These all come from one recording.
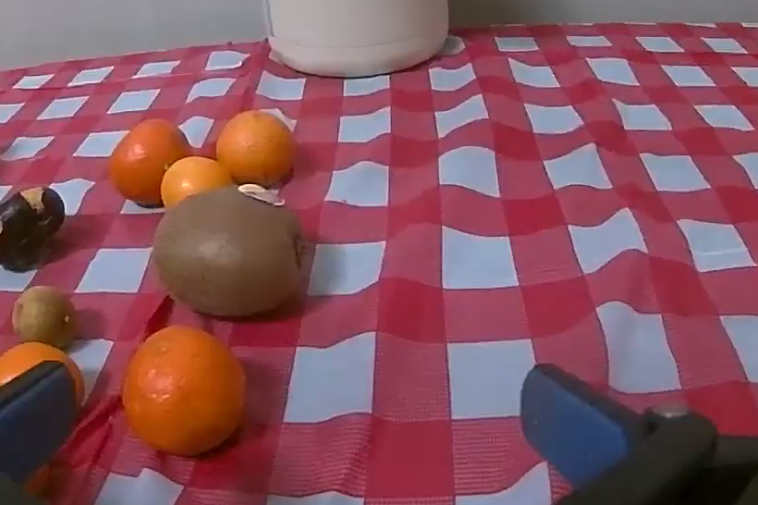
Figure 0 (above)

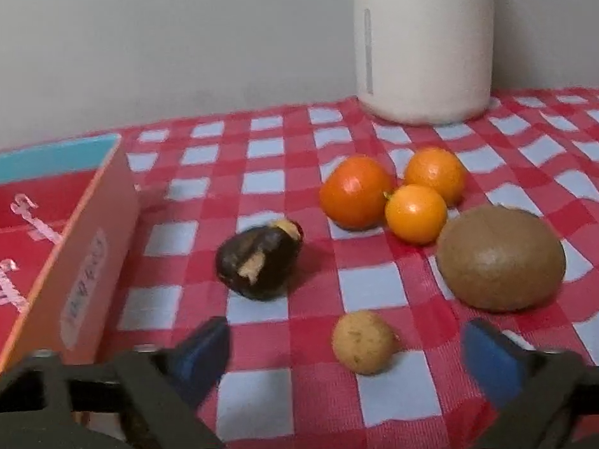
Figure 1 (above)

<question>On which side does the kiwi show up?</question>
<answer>right</answer>
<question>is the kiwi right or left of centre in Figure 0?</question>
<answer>left</answer>
